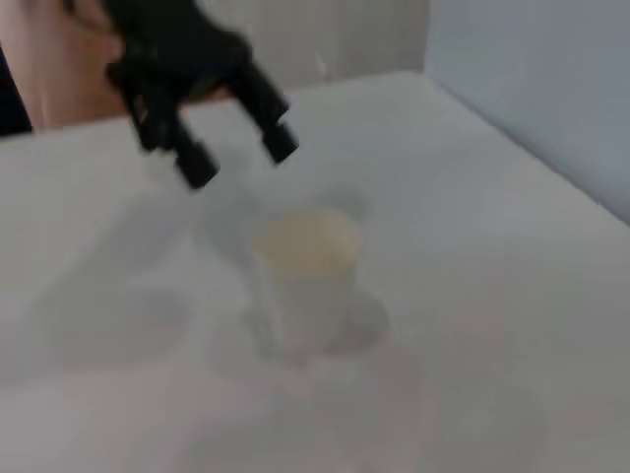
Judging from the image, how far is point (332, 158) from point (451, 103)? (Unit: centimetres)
Close to 18.7 centimetres.

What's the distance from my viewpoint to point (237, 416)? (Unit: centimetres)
About 35.8 centimetres.

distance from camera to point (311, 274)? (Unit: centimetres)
About 34.5 centimetres from the camera.

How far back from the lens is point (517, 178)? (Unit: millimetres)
It's about 569 millimetres away.

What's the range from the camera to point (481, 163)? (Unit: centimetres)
Approximately 59.0 centimetres.

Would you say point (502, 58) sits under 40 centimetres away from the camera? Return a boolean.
False

